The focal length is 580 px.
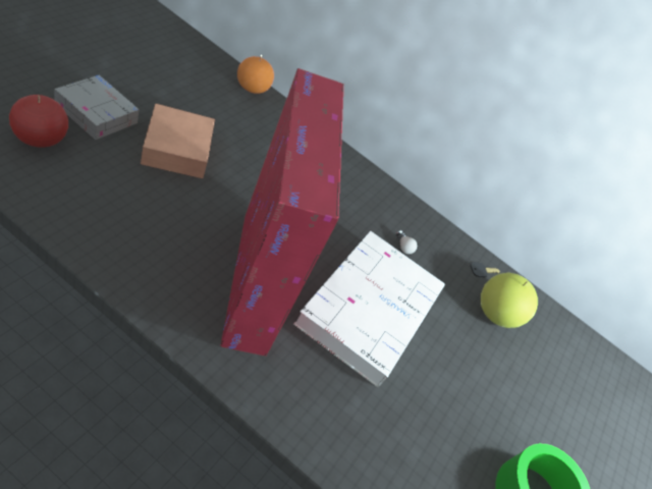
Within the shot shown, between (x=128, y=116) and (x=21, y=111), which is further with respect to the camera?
(x=128, y=116)

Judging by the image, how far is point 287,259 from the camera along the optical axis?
1.870 feet

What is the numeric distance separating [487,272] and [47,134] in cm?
66.5

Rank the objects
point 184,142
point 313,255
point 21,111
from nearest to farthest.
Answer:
point 313,255
point 21,111
point 184,142

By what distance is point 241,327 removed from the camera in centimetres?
66.3

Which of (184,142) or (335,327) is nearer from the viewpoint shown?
(335,327)

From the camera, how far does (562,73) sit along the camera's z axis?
3.408ft

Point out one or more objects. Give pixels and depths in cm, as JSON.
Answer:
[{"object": "box", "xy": [177, 142], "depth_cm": 83.9}, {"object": "book", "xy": [371, 308], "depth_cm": 77.0}, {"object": "key", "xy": [482, 270], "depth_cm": 93.1}]

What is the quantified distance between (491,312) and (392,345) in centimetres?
18.3

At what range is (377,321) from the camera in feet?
2.490

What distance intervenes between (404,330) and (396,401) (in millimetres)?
93

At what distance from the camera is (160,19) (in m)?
1.072

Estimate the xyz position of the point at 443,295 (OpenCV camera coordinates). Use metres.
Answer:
(0.177, 0.078, 0.871)

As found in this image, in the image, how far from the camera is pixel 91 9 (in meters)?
1.022

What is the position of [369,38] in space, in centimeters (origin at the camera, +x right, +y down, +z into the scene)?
(9.1, -43.1, 122.1)

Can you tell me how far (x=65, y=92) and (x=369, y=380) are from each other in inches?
22.78

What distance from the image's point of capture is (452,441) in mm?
718

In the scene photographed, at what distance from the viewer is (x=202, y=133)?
0.866m
